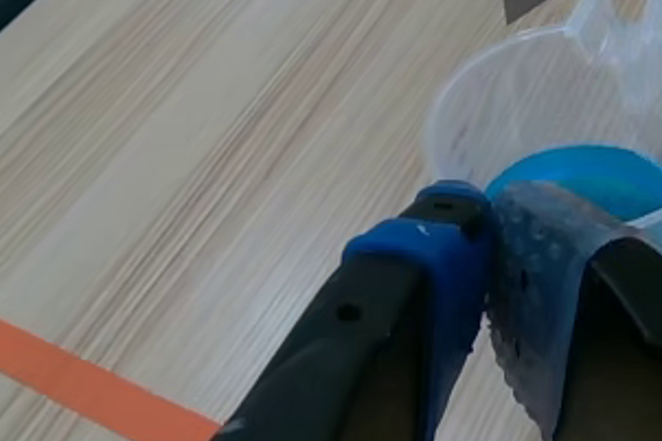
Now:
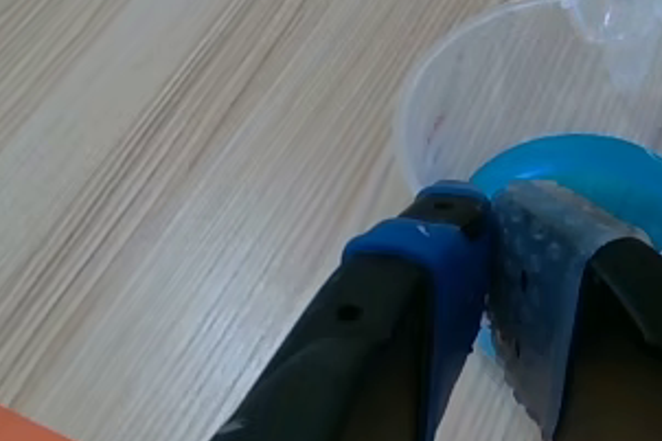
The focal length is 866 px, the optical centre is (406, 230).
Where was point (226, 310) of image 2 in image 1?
[291, 293]
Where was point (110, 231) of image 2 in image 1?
[196, 230]
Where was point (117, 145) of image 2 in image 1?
[203, 161]
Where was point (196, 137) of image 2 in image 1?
[269, 153]
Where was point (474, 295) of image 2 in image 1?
on the gripper
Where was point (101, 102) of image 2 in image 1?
[190, 125]
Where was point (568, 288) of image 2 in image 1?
on the gripper
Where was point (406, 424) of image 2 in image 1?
on the gripper
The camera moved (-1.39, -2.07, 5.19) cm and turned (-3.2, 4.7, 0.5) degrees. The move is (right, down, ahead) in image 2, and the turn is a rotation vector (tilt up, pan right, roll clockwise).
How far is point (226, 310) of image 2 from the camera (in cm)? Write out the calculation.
Match in image 1: (291, 293)
Lens distortion: small
Without the rotation = (291, 293) rotated by (3.2, -4.7, -0.5) degrees = (218, 246)
Shift in y = 246 - 310 = -64 px
Pixels from centre = 246 - 230 = 16 px
Depth = (focal length · move down - pixels from centre · move ahead) / shift = (866 · (-2.07) - 16 · 5.19) / (-64) = (-1792.62 - 83.04) / (-64) = -1875.66 / (-64) = 29.3 cm
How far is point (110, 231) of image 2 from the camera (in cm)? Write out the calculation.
Match in image 1: (196, 230)
Lens distortion: small
Without the rotation = (196, 230) rotated by (3.2, -4.7, -0.5) degrees = (118, 183)
Shift in y = 183 - 231 = -48 px
Pixels from centre = 183 - 230 = -47 px
Depth = (focal length · move down - pixels from centre · move ahead) / shift = (866 · (-2.07) - (-47) · 5.19) / (-48) = (-1792.62 - (-243.93)) / (-48) = -1548.69 / (-48) = 32.3 cm
